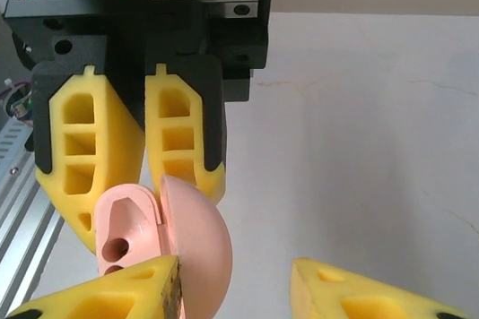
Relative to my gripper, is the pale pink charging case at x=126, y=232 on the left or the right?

left

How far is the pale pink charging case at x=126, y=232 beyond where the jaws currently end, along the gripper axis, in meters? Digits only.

0.018

